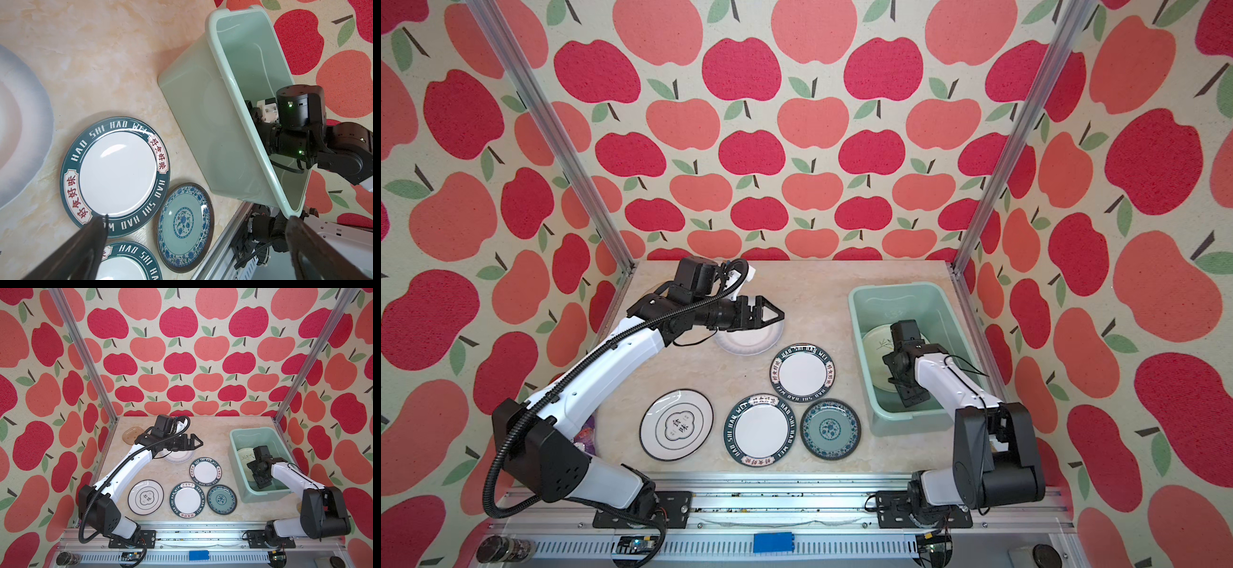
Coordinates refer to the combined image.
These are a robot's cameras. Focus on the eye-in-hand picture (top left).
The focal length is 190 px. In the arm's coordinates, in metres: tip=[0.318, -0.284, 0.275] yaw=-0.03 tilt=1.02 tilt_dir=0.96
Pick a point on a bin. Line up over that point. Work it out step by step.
Bin: at (192, 116)
Spot straight below the gripper: (80, 198)
Gap right in the picture ≈ 0.169 m
Gap up in the picture ≈ 0.145 m
Picture right, in the arm's axes = (cos(yaw), sin(yaw)) = (cos(-0.03), sin(-0.03)) = (1.000, -0.030)
Picture up, in the arm's axes = (-sin(yaw), cos(yaw)) = (0.030, 1.000)
Move = gap right × picture right + gap up × picture up = 0.169 × (1.000, -0.030) + 0.145 × (0.030, 1.000) = (0.173, 0.140) m
New position = tip + move = (0.318, -0.284) + (0.173, 0.140) = (0.491, -0.144) m
Distance to move = √(0.173² + 0.140²) = 0.223 m
Already lined up (within 0.02 m)? 0.223 ≥ 0.02, so no
